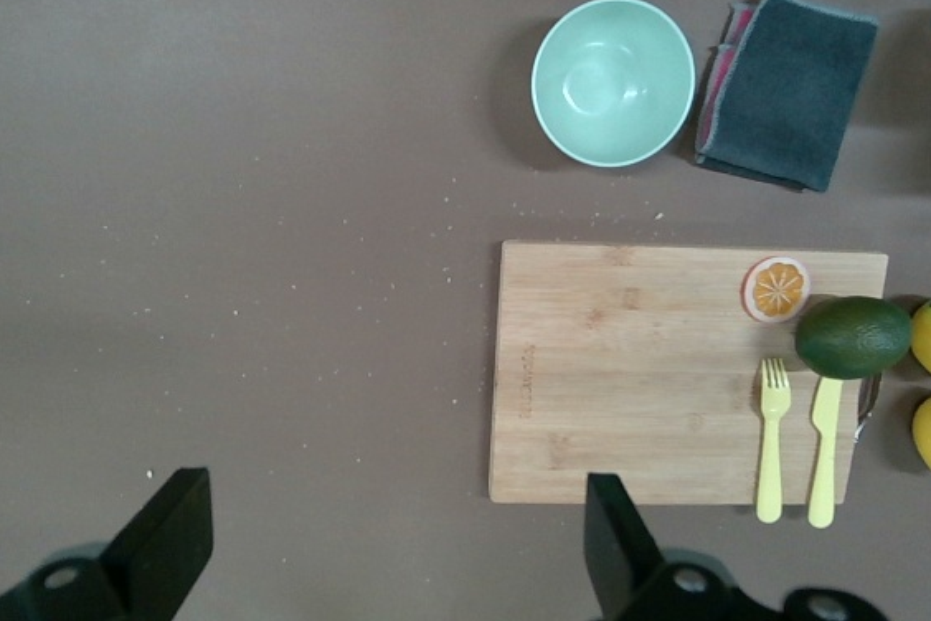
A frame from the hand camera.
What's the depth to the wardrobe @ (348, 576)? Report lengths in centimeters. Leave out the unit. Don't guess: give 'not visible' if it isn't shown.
not visible
What's the camera's distance to the pale green bowl @ (614, 81)? Report lengths in centimeters. Leave out the unit. Don't guess: give 'not visible' if it isn't shown.
50
Set the gripper width for the dark folded cloth @ (788, 88): how wide is it? Report lengths in centimeters. Leave out the unit. Don't guess: give 'not visible' if it isn't shown.
12
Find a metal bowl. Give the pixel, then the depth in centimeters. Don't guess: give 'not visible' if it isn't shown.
not visible
